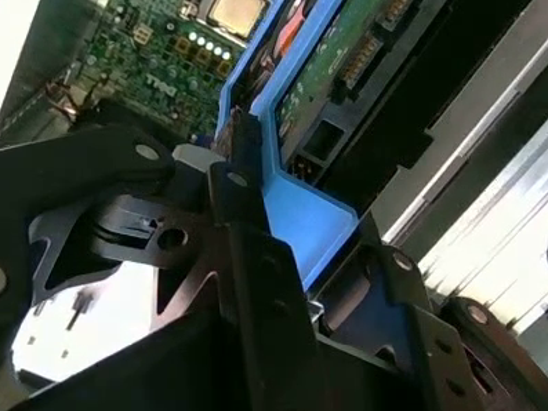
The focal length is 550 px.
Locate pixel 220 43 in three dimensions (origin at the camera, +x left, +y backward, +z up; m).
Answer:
(0.042, -0.424, 0.126)

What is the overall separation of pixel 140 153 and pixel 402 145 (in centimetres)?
6.8

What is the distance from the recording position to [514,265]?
55.3cm

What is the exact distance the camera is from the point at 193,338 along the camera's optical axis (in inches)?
3.05

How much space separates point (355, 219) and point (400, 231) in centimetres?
20.3

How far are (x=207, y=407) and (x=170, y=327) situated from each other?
0.014 meters

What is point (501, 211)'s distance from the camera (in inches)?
20.54

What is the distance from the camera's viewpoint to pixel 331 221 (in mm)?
133

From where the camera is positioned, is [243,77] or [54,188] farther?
[243,77]

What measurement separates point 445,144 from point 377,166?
20.6 centimetres

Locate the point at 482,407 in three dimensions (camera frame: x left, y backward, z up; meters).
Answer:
(-0.032, -0.086, -0.032)

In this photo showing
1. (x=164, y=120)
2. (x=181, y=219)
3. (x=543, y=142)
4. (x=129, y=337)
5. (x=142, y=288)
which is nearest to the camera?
(x=181, y=219)

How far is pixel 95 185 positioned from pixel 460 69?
8.9cm

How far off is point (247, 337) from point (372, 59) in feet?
0.272

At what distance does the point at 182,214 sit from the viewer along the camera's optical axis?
4.17 inches

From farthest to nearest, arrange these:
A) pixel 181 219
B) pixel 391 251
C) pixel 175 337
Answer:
pixel 391 251, pixel 181 219, pixel 175 337

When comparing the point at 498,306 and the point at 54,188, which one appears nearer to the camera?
the point at 54,188

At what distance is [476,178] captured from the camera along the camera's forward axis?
0.308 m

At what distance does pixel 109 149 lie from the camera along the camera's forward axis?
0.101 metres

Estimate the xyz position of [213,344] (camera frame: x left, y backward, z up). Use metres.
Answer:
(0.009, -0.078, -0.020)

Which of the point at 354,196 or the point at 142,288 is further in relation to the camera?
the point at 142,288

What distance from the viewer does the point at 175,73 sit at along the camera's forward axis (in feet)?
1.425

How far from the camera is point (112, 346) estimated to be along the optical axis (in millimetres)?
606
